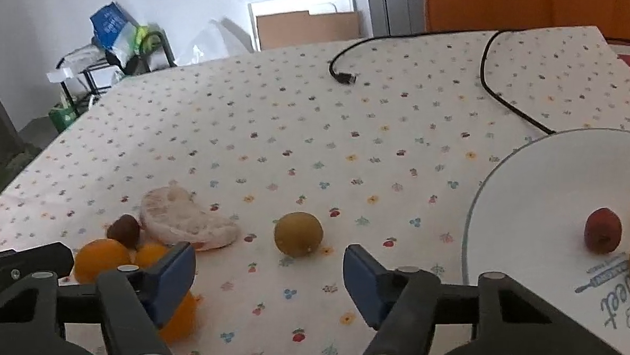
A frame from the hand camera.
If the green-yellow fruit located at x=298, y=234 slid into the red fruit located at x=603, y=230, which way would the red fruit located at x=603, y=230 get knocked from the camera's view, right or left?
right
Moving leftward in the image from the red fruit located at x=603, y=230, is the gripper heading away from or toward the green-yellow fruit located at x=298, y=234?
toward
